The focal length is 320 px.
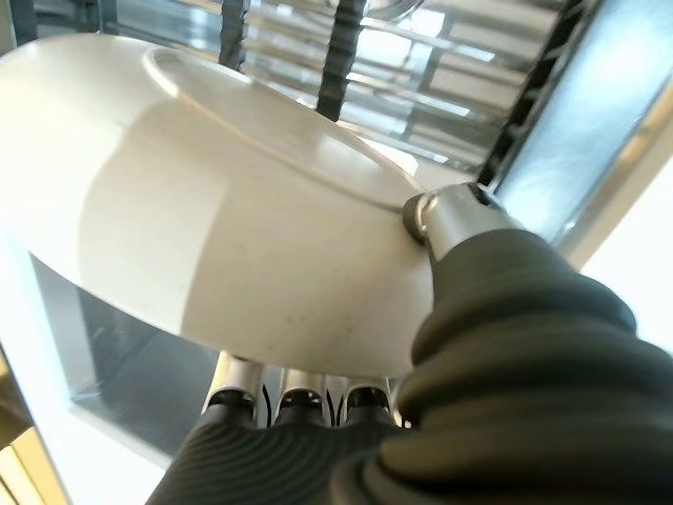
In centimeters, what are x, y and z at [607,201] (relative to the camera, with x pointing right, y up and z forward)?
(11.3, 2.2, 13.1)

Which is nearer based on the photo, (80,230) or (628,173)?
(80,230)

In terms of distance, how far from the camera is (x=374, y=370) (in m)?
0.087

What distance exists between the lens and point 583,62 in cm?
12.9

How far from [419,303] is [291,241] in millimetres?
41

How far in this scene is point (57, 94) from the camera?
8.2 centimetres

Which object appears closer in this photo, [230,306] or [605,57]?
[230,306]

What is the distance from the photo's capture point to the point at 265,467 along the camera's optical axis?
60 mm

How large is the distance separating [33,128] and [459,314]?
0.106 metres

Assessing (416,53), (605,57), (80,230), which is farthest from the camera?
(416,53)

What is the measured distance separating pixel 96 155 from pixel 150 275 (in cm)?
3.2

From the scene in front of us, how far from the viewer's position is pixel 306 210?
0.084 metres

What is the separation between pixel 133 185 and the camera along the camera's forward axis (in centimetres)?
7.5

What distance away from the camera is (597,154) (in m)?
0.131

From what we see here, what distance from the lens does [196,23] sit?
0.845 feet

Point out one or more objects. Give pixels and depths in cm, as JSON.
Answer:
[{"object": "plate", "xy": [210, 210], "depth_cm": 7.6}]

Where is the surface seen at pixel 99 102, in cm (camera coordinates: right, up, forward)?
(-5.8, 3.9, 8.1)

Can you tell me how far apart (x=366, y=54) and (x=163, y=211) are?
215 mm
